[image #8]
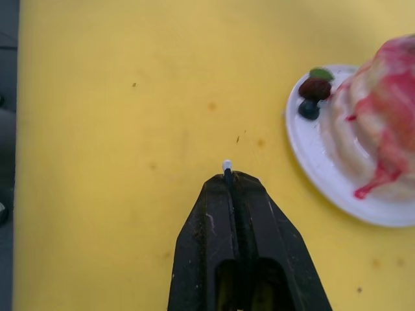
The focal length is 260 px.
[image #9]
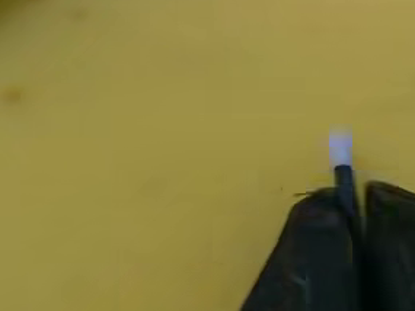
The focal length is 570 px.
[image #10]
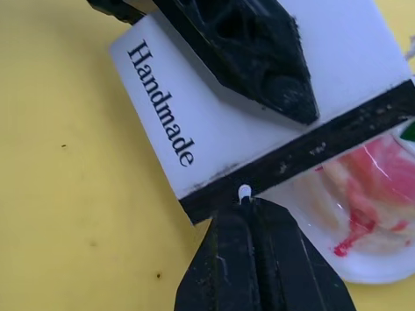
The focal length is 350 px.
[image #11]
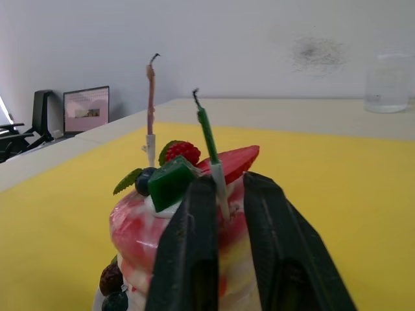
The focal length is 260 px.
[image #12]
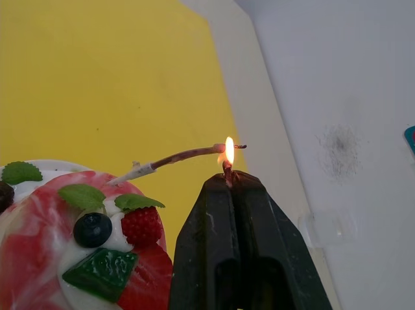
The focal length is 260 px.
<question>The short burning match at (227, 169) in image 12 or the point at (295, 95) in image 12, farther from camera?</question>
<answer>the point at (295, 95) in image 12</answer>
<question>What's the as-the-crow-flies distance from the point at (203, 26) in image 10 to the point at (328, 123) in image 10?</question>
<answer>4.7 centimetres or so.</answer>
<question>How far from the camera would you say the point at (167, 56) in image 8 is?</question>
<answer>It's 18.2 centimetres away.</answer>
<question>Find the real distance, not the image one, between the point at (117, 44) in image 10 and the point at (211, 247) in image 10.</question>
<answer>Roughly 9.2 centimetres in a straight line.</answer>
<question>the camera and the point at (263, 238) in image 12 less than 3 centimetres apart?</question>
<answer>No.</answer>
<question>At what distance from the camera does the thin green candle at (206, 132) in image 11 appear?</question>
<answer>Estimated at 9.7 centimetres.</answer>
